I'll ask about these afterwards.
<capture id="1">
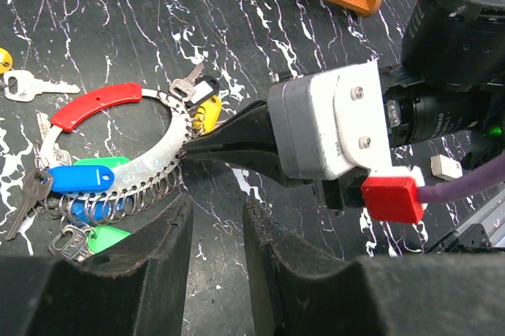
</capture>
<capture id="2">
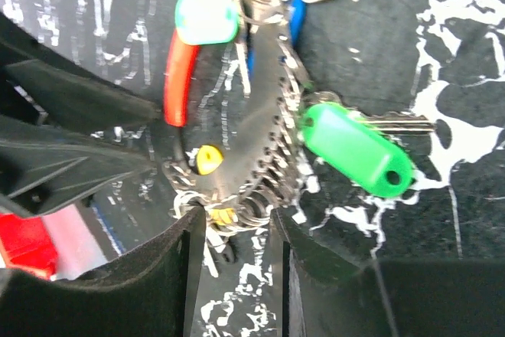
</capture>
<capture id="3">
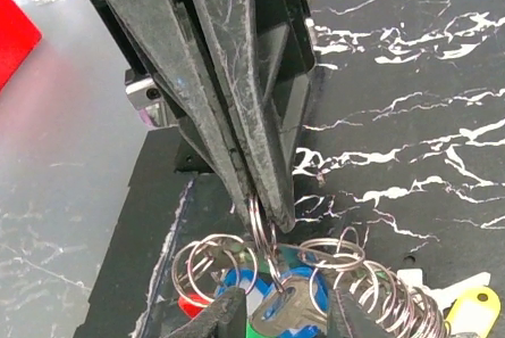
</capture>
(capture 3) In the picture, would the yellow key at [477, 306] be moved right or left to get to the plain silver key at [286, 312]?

Left.

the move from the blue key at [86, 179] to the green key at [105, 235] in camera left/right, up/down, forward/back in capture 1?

0.4 in to the right / 1.8 in down / 0.6 in forward.

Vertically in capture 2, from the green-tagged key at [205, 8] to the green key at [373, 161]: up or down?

Down.

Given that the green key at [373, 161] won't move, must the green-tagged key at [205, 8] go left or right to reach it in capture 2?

Right.

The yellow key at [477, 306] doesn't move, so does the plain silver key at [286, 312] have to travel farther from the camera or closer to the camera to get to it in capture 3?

Farther.

